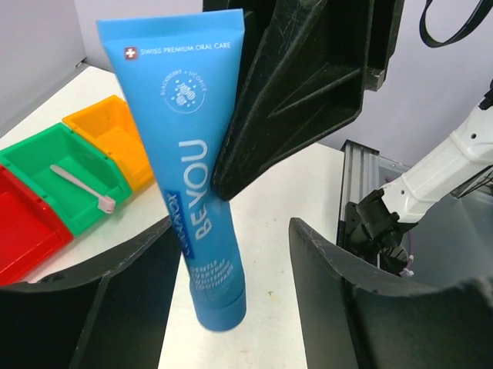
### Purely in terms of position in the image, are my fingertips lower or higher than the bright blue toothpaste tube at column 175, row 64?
Lower

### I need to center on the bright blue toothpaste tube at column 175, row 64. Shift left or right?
Left

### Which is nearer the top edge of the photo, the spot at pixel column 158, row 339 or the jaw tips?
The jaw tips

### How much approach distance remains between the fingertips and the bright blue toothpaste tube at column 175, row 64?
Approx. 0.010 meters

